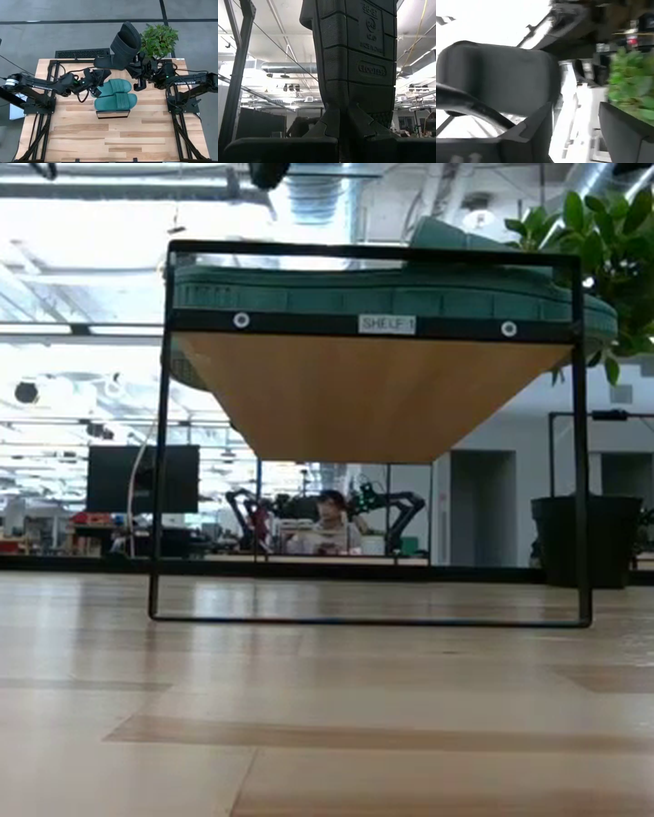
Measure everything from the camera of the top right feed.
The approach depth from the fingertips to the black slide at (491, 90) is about 5 centimeters.
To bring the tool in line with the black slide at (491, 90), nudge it left.
